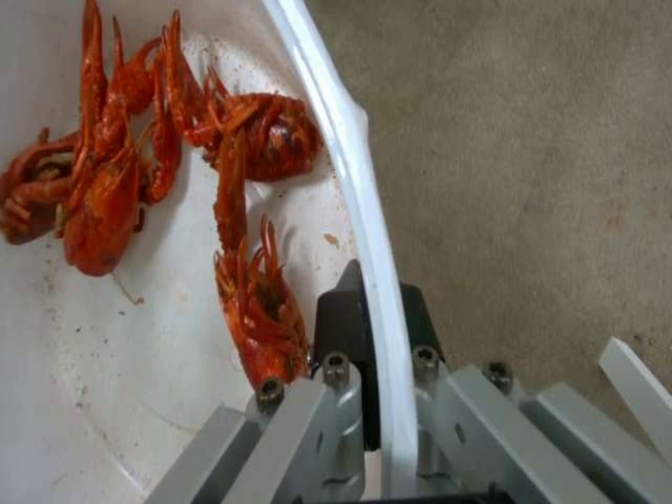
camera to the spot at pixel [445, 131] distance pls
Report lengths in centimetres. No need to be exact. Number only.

68

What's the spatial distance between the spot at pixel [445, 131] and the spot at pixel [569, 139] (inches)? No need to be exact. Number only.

9

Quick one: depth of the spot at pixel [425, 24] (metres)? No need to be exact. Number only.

0.66

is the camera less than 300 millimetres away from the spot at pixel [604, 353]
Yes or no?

no

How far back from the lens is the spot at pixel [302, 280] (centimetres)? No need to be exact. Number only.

17

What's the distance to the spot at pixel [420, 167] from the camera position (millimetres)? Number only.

700

